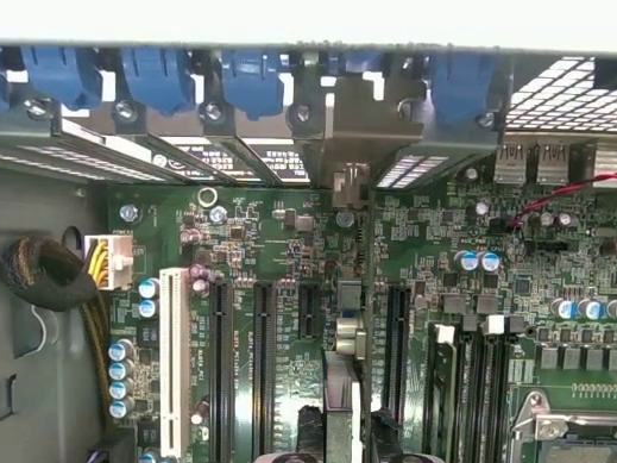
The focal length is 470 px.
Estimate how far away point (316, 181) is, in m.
0.200
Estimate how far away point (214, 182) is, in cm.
21.2
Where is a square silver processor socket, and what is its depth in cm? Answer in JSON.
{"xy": [591, 446], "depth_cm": 21.9}
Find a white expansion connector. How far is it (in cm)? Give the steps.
Pixel: (170, 363)
Edge pixels: (174, 268), (174, 456)
Apparent size = 456 − 268 = 188 px
Actual size ≈ 8.5 cm
Depth = focal length × actual size ÷ apparent size = 470 × 8.5 ÷ 188 = 21.2 cm
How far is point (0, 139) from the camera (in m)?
0.111
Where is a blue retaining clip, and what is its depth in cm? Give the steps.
Pixel: (258, 85)
Edge pixels: (222, 85), (283, 85)
Apparent size = 283 − 222 = 61 px
Actual size ≈ 1.2 cm
Depth = focal length × actual size ÷ apparent size = 470 × 1.2 ÷ 61 = 9.2 cm
